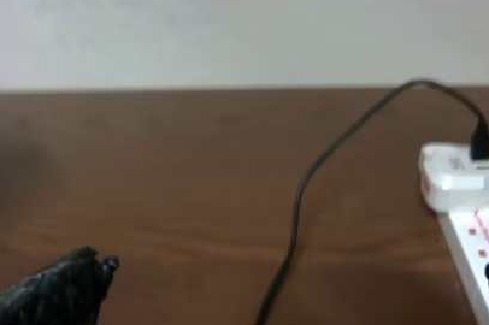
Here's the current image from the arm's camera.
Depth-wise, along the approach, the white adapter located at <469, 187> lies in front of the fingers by 20 centimeters.
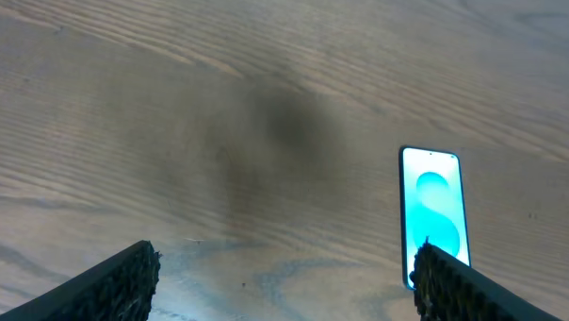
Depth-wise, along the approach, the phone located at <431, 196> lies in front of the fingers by 22 centimeters.
